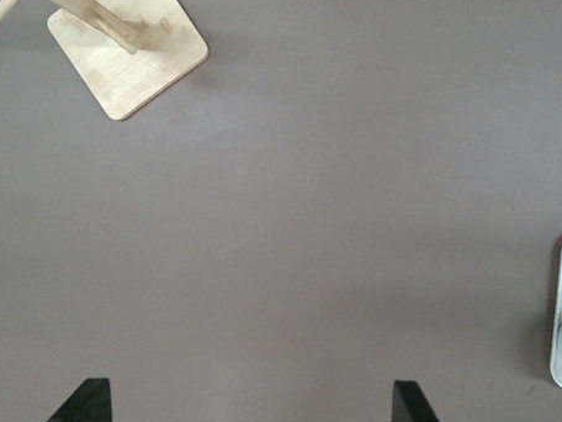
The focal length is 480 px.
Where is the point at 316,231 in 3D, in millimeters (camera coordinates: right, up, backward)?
(47, -28, -642)

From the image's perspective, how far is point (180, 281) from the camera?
662mm

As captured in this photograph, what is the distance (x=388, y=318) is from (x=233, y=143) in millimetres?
316

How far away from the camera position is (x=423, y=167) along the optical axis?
0.62 m

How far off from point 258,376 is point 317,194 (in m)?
0.27

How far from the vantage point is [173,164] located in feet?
2.12

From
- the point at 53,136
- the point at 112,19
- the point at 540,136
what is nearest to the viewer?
the point at 112,19

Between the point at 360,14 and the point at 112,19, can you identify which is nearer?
the point at 112,19

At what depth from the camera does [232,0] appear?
62.1 centimetres

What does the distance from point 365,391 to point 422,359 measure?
0.297 feet

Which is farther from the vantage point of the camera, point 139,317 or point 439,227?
point 139,317

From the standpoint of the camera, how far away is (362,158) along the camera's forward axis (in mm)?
629

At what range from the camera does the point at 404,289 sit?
0.64m

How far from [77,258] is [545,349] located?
2.158ft

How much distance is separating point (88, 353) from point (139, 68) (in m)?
0.41

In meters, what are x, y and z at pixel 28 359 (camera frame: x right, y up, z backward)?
(-0.370, -0.218, -0.690)

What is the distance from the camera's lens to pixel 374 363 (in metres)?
0.65

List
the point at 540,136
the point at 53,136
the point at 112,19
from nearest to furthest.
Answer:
the point at 112,19 < the point at 540,136 < the point at 53,136

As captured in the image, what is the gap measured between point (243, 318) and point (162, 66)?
356 mm

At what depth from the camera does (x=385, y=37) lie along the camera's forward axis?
61.2 centimetres

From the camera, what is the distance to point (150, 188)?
652mm

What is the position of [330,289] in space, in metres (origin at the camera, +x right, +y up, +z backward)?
(0.068, -0.107, -0.649)
